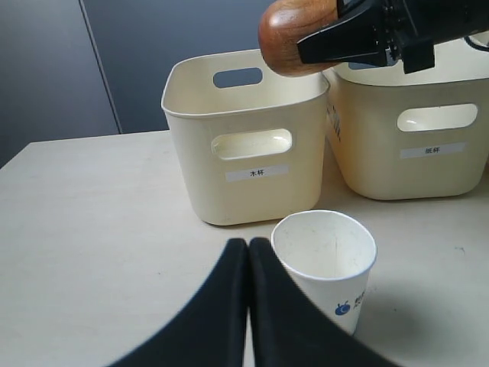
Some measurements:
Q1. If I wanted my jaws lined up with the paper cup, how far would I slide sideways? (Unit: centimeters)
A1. Right: 6.9 centimetres

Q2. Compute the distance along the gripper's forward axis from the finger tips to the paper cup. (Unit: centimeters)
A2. 17.3 centimetres

